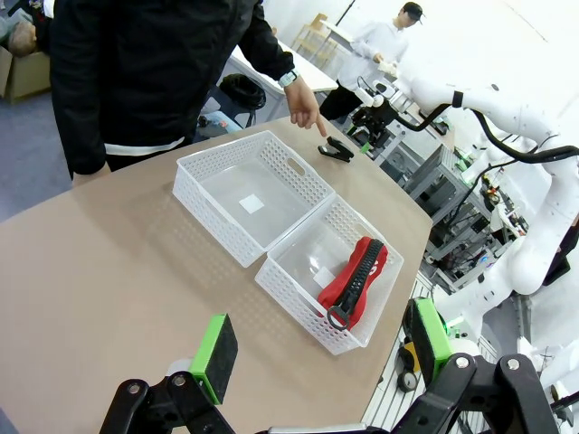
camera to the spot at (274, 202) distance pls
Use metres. 0.699 metres
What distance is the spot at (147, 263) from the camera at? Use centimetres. 45.8 centimetres
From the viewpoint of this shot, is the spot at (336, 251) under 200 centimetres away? yes
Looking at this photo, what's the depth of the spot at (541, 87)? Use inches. 99.4 inches
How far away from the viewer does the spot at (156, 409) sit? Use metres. 0.092 metres
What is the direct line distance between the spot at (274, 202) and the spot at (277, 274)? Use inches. 9.2 inches
